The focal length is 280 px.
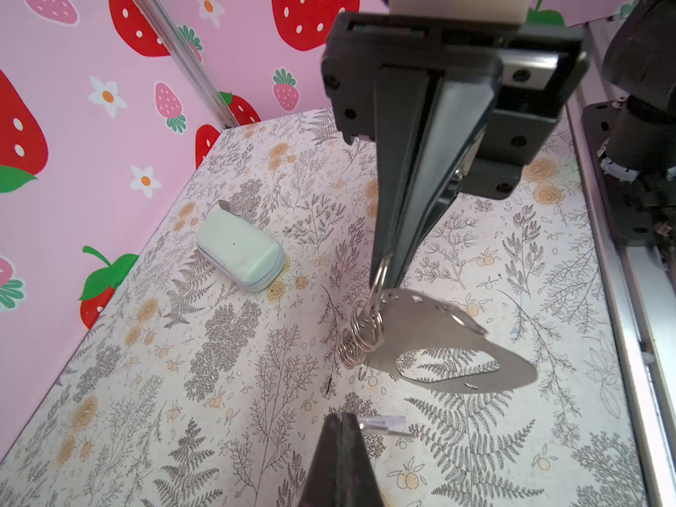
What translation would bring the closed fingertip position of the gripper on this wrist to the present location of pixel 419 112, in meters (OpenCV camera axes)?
(0.030, -0.104, 0.016)

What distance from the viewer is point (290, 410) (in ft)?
0.959

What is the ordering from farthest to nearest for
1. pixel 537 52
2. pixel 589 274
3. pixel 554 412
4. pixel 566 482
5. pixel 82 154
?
pixel 82 154, pixel 589 274, pixel 554 412, pixel 566 482, pixel 537 52

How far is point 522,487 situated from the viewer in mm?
200

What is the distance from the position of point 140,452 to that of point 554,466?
419 mm

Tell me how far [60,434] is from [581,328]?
25.22 inches

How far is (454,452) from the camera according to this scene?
0.225 meters

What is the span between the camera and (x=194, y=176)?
665 mm

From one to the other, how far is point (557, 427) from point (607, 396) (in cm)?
4.4

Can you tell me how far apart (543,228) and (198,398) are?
0.437m

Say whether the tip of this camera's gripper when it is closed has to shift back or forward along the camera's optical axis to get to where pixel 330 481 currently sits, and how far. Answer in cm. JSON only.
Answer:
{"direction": "back", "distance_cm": 2.8}

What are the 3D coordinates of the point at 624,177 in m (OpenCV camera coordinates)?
(0.295, -0.073, 0.290)

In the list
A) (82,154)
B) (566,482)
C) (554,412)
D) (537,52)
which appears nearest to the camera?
(537,52)

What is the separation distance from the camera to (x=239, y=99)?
751 millimetres

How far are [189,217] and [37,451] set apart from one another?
39.2cm

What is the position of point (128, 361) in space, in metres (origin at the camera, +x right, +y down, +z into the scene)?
(-0.309, 0.149, 0.417)

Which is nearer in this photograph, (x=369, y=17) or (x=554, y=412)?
(x=369, y=17)

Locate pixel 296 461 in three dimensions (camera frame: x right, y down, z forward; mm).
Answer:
(-39, 186, 264)

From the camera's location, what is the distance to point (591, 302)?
0.251 metres

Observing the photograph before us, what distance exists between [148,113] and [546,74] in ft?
2.421

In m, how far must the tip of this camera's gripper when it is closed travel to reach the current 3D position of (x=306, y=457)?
0.215

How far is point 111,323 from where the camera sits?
0.479 m

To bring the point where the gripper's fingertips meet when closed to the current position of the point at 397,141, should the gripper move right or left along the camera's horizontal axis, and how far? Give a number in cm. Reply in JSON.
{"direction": "right", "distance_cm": 2.2}

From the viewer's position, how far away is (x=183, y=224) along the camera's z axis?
1.873ft

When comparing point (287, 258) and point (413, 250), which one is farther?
point (287, 258)

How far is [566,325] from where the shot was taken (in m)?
0.248

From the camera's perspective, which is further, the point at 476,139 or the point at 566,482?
the point at 566,482
